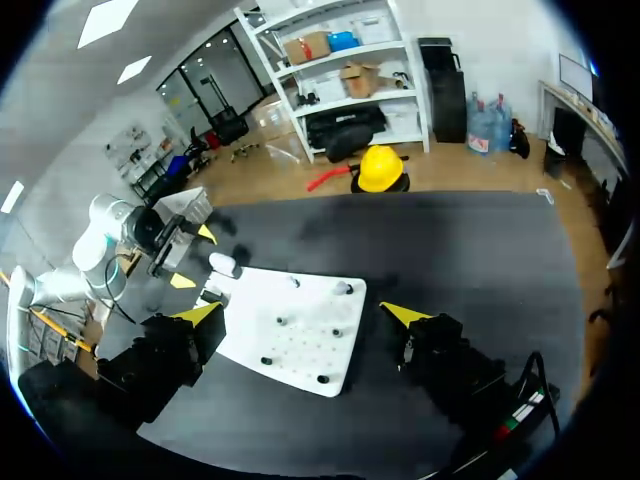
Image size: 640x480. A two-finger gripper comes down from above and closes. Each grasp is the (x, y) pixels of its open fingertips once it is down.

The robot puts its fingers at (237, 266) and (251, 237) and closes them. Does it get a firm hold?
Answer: No

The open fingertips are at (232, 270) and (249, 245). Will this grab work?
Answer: No

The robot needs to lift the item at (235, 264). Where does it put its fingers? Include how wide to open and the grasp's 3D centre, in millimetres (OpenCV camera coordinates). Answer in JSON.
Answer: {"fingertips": [[221, 278], [234, 257]], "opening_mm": 49, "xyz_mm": [-151, 66, 376]}

